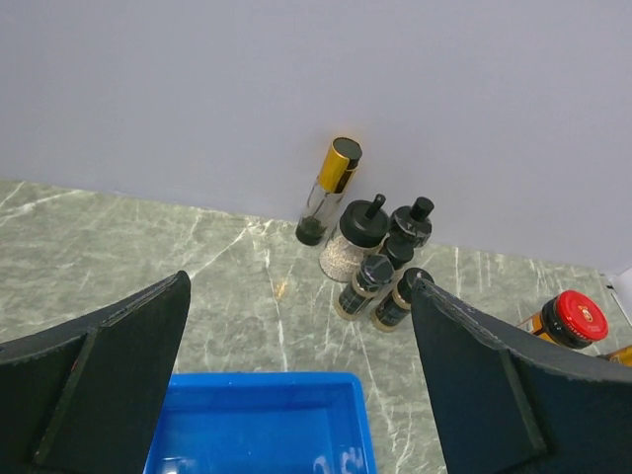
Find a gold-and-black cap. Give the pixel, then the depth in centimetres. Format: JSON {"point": [328, 188], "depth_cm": 49.6}
